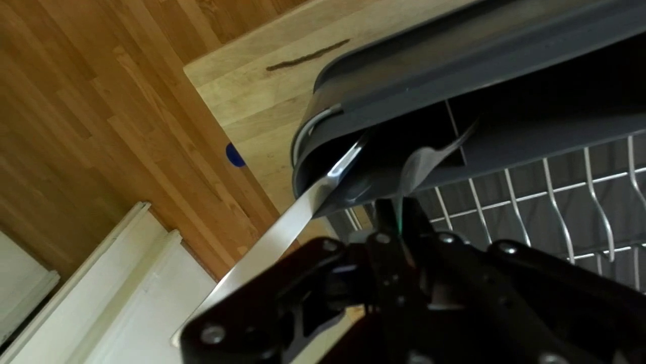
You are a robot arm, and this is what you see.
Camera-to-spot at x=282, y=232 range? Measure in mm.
232 mm
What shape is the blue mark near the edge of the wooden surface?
Round or oval
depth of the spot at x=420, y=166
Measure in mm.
174 mm
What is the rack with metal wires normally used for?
It is normally used for holding washed dishes while they dry.
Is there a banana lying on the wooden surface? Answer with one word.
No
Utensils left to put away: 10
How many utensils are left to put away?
There are 10 utensils left to put away.
